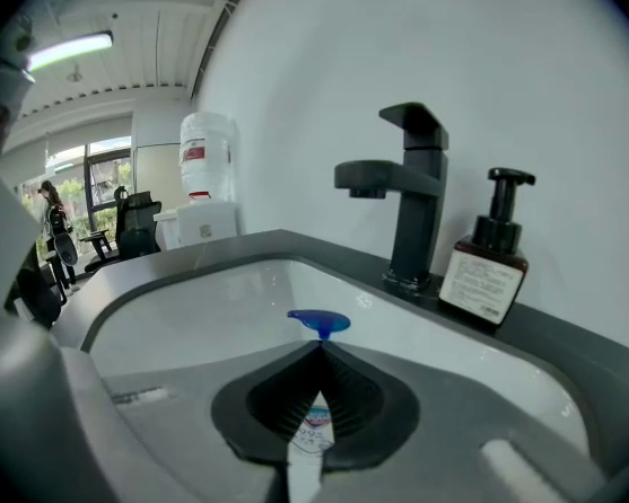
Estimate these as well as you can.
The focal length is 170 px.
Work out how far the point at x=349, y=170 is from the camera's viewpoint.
9.1cm, roughly.

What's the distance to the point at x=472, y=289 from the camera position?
11.5cm or so.

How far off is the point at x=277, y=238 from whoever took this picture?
41.5cm or so.

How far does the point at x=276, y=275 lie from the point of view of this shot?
30.2cm, roughly.

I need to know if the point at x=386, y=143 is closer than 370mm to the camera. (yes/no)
yes

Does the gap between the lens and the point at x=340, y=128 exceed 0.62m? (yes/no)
no

